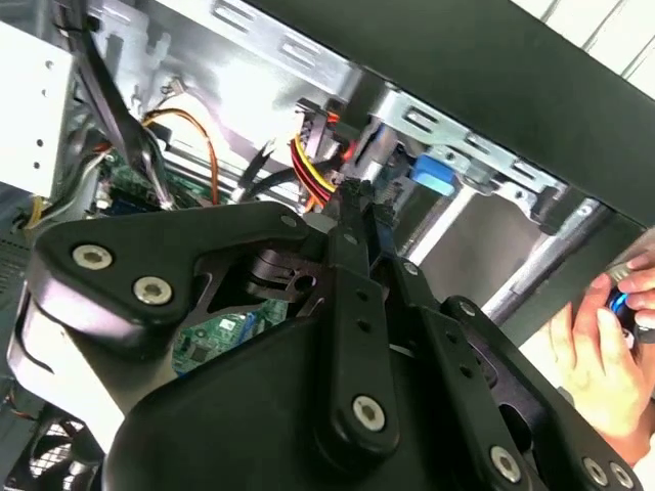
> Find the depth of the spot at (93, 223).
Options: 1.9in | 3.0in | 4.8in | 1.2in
3.0in
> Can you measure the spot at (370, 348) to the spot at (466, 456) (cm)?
2.4cm
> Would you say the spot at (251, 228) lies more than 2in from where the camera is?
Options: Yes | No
Yes
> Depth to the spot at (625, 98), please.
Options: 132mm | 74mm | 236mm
132mm
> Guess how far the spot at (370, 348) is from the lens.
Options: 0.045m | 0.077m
0.077m
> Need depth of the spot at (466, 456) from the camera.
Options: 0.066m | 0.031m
0.066m
